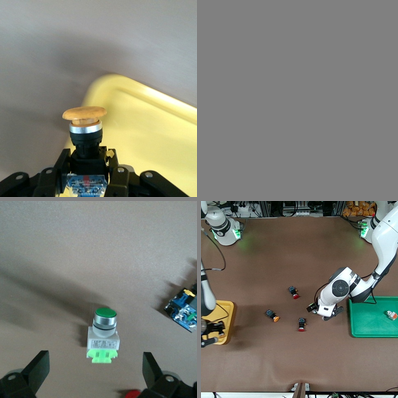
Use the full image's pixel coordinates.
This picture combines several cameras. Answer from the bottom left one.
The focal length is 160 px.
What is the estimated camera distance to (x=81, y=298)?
0.626 feet

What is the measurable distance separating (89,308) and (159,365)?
142mm

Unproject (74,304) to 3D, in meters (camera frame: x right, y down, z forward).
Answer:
(-0.029, 0.006, 0.192)

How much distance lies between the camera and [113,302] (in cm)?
19.4

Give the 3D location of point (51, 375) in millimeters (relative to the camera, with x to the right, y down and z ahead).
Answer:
(-67, 108, 227)

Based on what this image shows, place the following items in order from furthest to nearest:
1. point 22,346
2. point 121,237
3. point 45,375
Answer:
point 22,346 > point 121,237 > point 45,375

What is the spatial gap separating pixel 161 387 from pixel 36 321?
156 millimetres

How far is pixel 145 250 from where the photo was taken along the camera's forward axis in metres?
0.175

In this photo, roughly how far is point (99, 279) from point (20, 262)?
0.280ft

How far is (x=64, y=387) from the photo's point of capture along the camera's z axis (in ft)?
0.776

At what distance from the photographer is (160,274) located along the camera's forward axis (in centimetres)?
18.5

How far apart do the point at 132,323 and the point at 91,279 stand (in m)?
0.078

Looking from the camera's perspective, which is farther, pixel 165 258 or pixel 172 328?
pixel 172 328

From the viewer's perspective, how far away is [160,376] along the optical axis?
0.371ft

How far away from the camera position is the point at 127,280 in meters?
0.186

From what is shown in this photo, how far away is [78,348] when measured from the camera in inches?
8.43

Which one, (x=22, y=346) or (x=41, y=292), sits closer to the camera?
(x=41, y=292)
